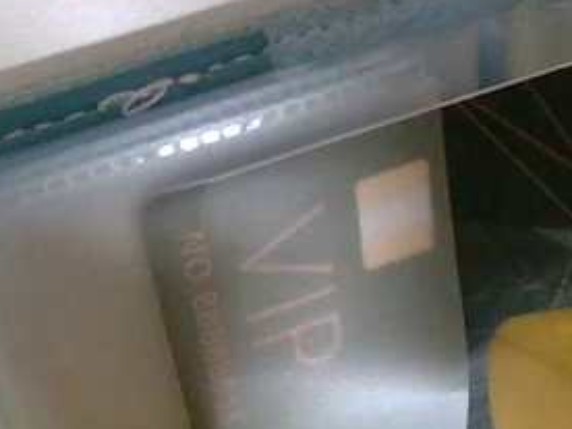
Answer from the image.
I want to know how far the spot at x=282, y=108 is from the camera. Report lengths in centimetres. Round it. Looks like 8 cm.
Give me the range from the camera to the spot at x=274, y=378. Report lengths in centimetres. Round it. Its depth is about 9 cm.
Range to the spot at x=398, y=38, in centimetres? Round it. 9 cm from the camera.
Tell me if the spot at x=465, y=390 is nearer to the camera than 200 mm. Yes
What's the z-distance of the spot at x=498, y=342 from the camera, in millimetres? Somewhere near 90 mm.
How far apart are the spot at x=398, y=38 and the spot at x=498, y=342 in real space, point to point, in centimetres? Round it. Approximately 3 cm.
